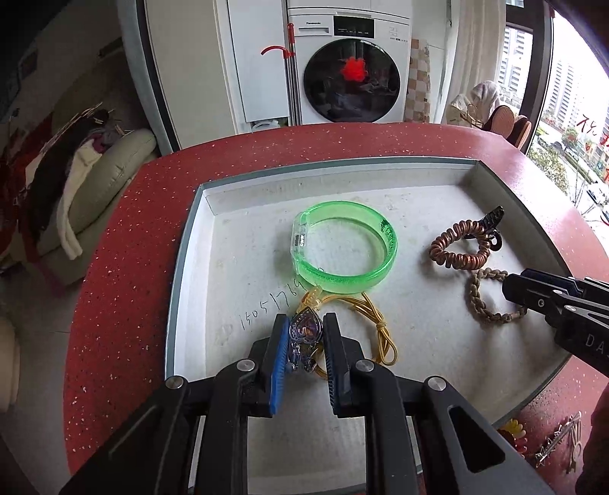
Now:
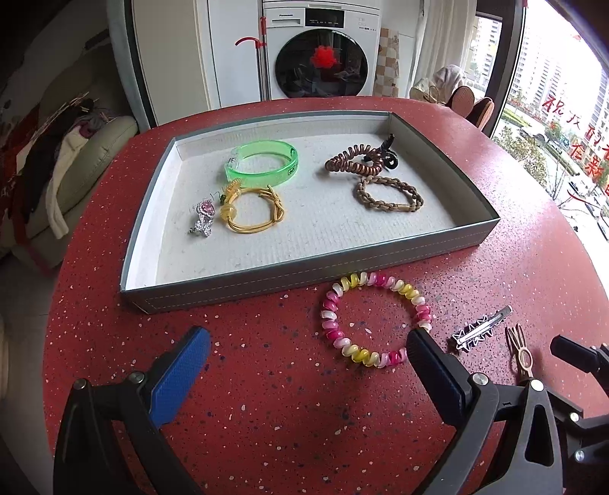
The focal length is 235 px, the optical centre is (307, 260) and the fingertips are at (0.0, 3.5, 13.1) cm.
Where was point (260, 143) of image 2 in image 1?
[334, 206]
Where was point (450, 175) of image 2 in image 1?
[549, 260]
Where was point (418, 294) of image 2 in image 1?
[521, 428]
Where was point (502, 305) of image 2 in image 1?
[572, 406]
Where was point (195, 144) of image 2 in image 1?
[234, 194]
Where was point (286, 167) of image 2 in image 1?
[385, 264]
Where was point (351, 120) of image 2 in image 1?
[434, 169]
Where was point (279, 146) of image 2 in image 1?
[361, 212]
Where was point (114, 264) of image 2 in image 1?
[138, 383]
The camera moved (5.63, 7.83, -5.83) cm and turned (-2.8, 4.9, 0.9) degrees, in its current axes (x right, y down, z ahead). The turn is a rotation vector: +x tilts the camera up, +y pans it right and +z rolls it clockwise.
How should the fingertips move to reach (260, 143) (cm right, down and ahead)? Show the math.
Same point in image 1: (334, 206)
Lens distortion: too large to triangulate
Estimated depth ≈ 23.2 cm
Right of the camera ≈ -5.1 cm
Down from the camera ≈ -12.8 cm
Offset = (right, down, depth) - fingertips = (-5.1, -12.8, 23.2) - (0.0, 3.5, 13.1) = (-5.1, -16.3, 10.1) cm
Between the fingers? no
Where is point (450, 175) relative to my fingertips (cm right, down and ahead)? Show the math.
Same point in image 1: (549, 260)
Lens distortion: too large to triangulate
Estimated depth ≈ 19.9 cm
Right of the camera ≈ 14.8 cm
Down from the camera ≈ -8.7 cm
Offset = (right, down, depth) - fingertips = (14.8, -8.7, 19.9) - (0.0, 3.5, 13.1) = (14.8, -12.2, 6.8) cm
Between the fingers? no
